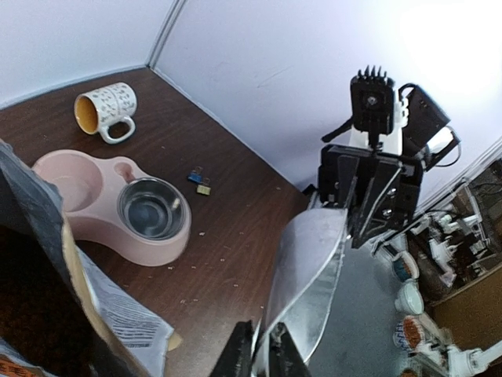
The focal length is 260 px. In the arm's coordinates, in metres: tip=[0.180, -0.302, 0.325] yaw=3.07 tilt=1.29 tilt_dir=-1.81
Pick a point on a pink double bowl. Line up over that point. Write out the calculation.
Pink double bowl: at (119, 207)
Where the gripper would land: (260, 333)
Offset right in the picture: about -0.104 m
Offset up in the picture: about 0.230 m
Picture right, in the arm's axes = (cos(yaw), sin(yaw)) = (cos(3.07), sin(3.07)) = (-0.997, 0.072)
Picture up, in the arm's axes = (-sin(yaw), cos(yaw)) = (-0.072, -0.997)
Move = offset right * picture right + offset up * picture up = -0.104 * (-0.997, 0.072) + 0.230 * (-0.072, -0.997) = (0.087, -0.237) m
New position = tip + move = (0.180, -0.302) + (0.087, -0.237) = (0.267, -0.539) m
Length of the move = sqrt(0.087^2 + (-0.237)^2) = 0.252 m
Lined up before moving (within 0.02 m)? 0.252 >= 0.02, so no
